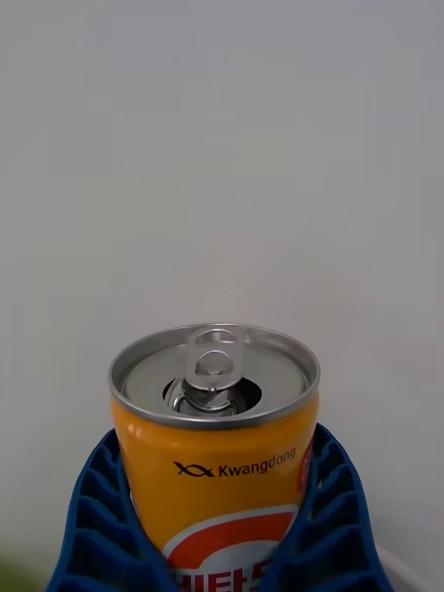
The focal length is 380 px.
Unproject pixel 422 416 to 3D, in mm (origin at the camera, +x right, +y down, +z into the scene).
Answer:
(111, 67, 209)

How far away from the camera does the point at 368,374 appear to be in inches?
8.06

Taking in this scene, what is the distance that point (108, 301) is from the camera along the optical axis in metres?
0.199

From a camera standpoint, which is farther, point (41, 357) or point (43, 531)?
point (43, 531)

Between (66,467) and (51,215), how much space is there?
145 mm

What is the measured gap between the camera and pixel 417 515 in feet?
0.728

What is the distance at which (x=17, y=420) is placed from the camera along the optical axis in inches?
8.42

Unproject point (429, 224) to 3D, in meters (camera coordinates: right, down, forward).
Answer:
(0.103, -0.036, 0.189)

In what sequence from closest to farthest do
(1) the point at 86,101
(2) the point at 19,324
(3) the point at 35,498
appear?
(1) the point at 86,101 → (2) the point at 19,324 → (3) the point at 35,498

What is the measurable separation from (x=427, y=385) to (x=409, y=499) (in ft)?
0.236

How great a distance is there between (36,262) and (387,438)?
21.4 cm

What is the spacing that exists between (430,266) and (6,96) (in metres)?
0.226

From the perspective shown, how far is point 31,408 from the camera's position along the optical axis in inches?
8.35

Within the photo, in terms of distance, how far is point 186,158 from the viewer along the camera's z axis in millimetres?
185

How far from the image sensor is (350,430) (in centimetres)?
21.1

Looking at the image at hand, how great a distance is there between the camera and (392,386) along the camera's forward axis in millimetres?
206
